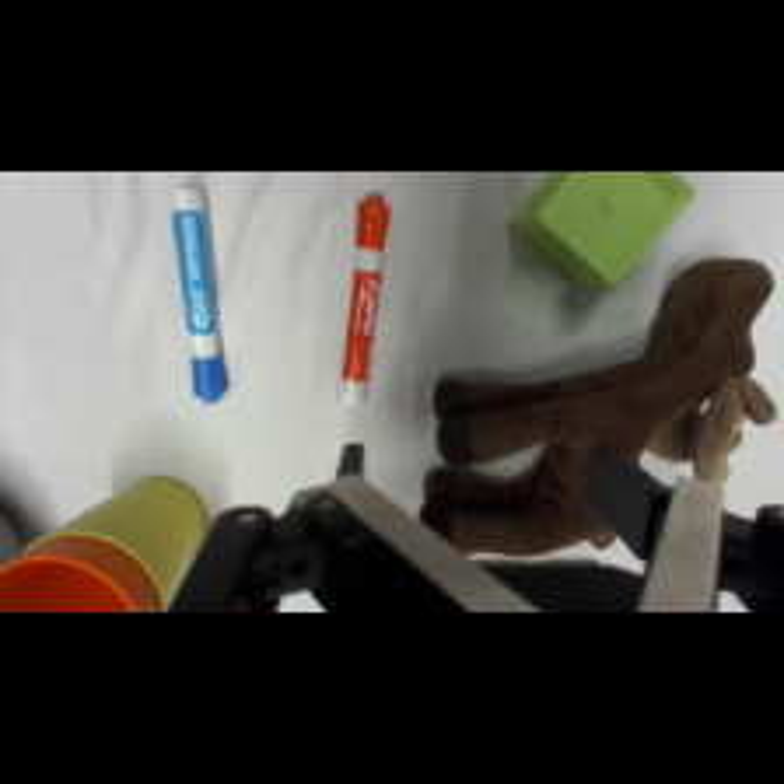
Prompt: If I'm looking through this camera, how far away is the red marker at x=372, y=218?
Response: about 231 millimeters

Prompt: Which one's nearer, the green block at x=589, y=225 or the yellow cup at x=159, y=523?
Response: the green block

